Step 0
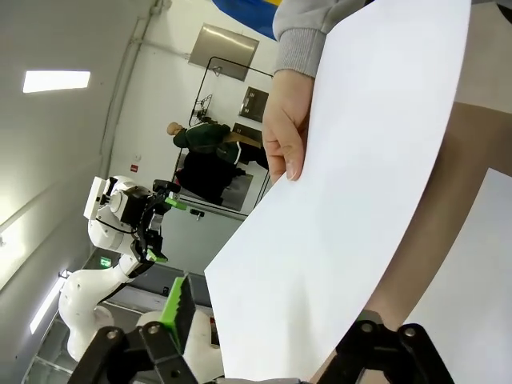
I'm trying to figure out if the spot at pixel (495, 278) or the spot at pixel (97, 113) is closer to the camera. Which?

the spot at pixel (495, 278)

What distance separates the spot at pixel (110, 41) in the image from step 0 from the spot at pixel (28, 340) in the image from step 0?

3.57 m

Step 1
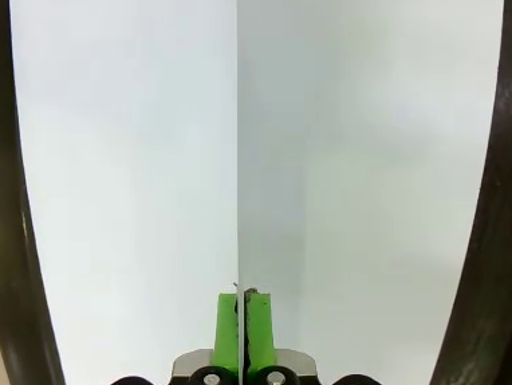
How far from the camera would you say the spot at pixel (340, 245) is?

0.17 m

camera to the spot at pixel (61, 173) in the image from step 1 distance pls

0.23 m

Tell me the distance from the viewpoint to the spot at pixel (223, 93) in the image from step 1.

0.17 m

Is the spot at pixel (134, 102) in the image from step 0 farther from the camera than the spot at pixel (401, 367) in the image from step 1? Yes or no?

yes

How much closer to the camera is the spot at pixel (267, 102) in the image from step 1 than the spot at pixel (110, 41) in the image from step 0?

2.61 m

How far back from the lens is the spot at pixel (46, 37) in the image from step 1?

0.21 m

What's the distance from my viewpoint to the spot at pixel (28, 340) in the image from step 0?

2.14 m

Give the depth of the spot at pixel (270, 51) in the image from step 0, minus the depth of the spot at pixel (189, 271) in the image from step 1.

3.42 m

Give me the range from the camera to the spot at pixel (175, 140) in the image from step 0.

3.27 m

